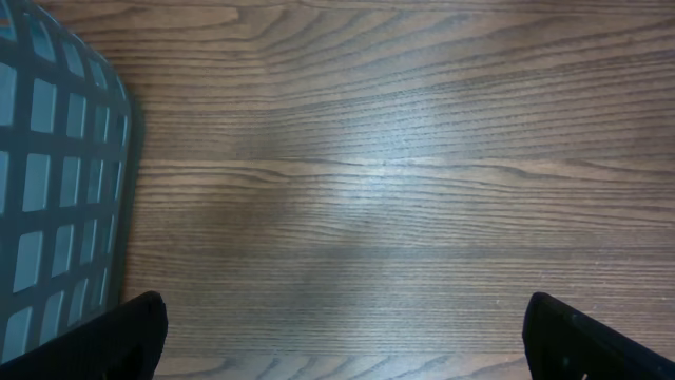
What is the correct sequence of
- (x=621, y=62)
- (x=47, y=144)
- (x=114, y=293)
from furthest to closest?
(x=621, y=62), (x=114, y=293), (x=47, y=144)

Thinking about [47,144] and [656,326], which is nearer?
[47,144]

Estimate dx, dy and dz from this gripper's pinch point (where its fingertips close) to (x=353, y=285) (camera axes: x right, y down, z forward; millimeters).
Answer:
(13, 45, 189)

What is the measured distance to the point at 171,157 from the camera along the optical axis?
277 mm

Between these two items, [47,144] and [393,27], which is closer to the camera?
[47,144]

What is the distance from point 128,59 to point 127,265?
167mm

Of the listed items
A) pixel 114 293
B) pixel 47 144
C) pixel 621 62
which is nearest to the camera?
pixel 47 144

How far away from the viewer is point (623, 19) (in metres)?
0.28

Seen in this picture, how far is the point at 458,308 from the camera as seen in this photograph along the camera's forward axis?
0.29 m

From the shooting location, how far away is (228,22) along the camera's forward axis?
276mm

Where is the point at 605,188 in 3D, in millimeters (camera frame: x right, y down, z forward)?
(226, -2, 287)

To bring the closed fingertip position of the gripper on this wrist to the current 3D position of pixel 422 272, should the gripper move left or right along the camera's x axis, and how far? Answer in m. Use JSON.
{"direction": "right", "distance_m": 0.070}

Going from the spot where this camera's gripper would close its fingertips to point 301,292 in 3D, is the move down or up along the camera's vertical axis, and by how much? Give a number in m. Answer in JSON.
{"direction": "down", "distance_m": 0.050}

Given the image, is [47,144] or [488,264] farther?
[488,264]

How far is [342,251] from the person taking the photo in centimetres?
28.3

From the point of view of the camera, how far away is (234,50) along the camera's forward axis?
0.28 m

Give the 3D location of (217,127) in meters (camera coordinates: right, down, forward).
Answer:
(-0.098, -0.052, 0.278)

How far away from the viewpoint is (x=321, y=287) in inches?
11.15

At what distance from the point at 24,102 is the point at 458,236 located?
0.28 meters

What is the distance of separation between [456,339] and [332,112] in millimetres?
216

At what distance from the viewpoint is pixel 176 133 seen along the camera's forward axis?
0.28 m

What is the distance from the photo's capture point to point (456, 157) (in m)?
0.28

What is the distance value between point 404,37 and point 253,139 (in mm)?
149

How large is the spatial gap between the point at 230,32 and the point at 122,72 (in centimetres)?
9.3

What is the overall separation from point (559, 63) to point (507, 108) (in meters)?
0.06

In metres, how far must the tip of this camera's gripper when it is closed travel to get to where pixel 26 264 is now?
0.15

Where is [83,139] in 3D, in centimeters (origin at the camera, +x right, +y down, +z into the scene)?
(-14.0, -2.8, 18.6)
